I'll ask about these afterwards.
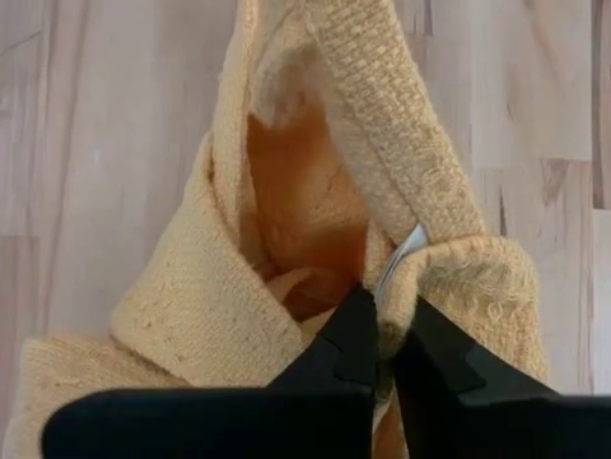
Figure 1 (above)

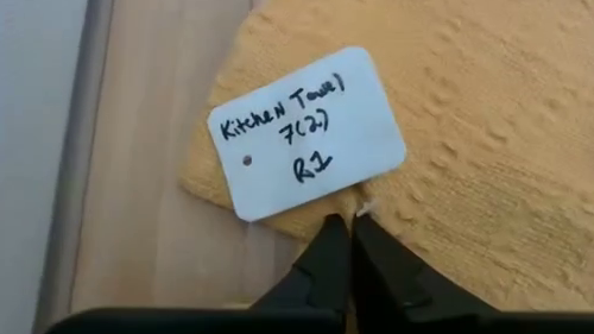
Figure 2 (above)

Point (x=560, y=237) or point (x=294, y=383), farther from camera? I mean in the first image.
Point (x=560, y=237)
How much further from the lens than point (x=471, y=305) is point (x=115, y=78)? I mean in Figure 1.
10.7 cm
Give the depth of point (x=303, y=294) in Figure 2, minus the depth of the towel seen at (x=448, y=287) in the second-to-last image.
-3.0 cm
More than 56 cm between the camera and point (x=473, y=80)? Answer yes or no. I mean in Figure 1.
No
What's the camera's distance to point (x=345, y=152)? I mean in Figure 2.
10.6 cm
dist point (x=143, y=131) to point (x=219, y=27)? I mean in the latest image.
4.4 cm
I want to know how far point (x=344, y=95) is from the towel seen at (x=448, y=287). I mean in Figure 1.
5.0 cm
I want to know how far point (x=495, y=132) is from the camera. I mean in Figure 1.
23.5 cm
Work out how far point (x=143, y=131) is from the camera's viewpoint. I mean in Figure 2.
13.0 cm
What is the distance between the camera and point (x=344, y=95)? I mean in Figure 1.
8.7 cm
